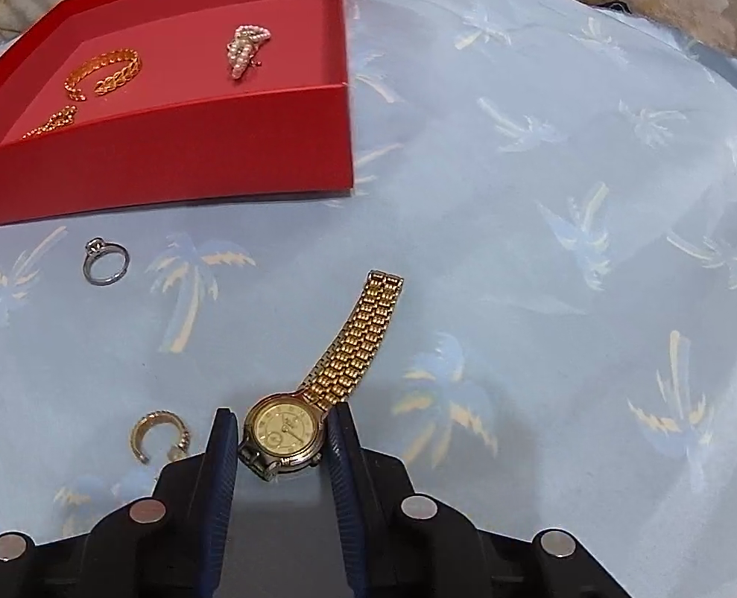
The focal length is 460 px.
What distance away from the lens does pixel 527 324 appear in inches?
5.97

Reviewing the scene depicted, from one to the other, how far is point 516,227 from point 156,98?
0.212 m

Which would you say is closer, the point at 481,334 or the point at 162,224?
the point at 481,334

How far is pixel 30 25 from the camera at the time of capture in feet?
1.240

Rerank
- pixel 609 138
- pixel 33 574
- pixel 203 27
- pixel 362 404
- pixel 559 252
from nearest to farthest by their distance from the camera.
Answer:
pixel 33 574
pixel 362 404
pixel 559 252
pixel 609 138
pixel 203 27

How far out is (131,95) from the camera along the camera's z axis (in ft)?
0.783

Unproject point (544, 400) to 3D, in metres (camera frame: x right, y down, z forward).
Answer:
(0.056, 0.031, 0.134)

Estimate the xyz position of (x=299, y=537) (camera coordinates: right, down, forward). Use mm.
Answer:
(-16, 62, 107)

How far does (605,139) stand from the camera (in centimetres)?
21.1

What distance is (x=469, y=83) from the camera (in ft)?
0.785

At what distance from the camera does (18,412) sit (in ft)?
0.395

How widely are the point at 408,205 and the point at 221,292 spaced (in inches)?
3.24

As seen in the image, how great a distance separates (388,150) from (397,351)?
10.7cm

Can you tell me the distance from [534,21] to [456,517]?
0.315 meters

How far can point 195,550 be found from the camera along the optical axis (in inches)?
2.63

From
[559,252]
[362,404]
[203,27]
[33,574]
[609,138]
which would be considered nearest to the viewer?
[33,574]

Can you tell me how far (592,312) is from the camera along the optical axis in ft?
0.509

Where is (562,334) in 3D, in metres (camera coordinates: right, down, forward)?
(0.068, 0.011, 0.150)

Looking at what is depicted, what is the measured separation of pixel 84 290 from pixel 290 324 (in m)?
0.086

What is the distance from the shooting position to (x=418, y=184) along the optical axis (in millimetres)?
193

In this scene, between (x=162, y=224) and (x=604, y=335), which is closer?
(x=604, y=335)

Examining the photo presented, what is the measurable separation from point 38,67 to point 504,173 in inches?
13.36
